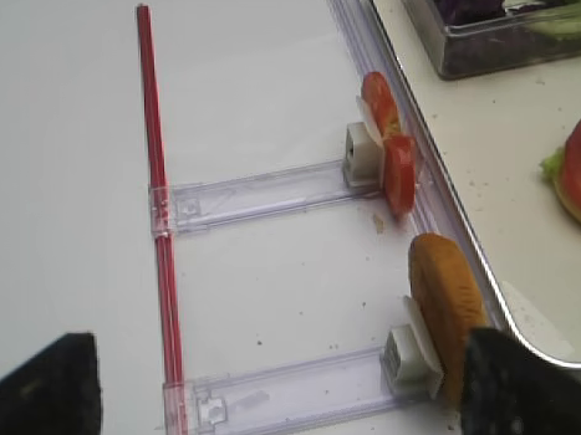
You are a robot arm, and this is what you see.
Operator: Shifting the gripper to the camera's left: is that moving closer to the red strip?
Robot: yes
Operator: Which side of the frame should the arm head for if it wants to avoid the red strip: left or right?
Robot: right
